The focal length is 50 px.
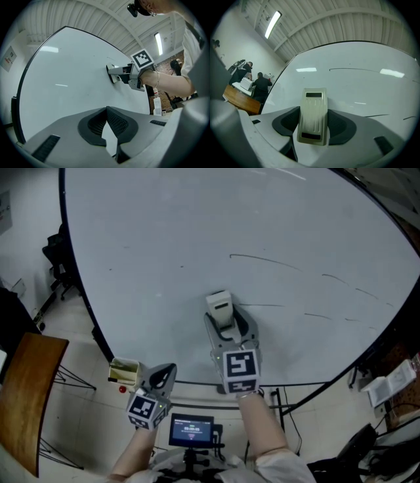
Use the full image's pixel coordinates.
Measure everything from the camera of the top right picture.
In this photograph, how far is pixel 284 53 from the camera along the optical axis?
1.983 meters

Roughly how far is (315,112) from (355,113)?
3.36 inches

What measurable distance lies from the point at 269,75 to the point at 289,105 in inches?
92.34

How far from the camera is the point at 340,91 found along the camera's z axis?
0.114 meters

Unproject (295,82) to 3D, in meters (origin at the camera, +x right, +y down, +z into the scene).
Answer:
(-0.088, -0.004, 0.210)

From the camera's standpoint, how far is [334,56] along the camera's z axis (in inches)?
7.68

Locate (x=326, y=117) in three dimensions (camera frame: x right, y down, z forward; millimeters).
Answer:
(23, 66, 86)

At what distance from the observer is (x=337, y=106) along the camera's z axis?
0.101 metres

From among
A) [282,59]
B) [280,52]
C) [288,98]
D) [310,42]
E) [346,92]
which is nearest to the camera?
[346,92]

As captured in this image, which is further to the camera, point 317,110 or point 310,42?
point 310,42

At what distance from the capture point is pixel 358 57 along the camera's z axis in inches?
5.46

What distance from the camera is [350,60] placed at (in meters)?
0.149

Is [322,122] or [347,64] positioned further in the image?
[347,64]

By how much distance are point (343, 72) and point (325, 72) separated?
5.8cm

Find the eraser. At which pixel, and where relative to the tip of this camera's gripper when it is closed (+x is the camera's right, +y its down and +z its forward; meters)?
(312, 118), offset (0.002, 0.015, -0.021)

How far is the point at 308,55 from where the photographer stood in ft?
1.015

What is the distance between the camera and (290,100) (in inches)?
6.60

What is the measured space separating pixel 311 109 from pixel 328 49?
30.8 cm
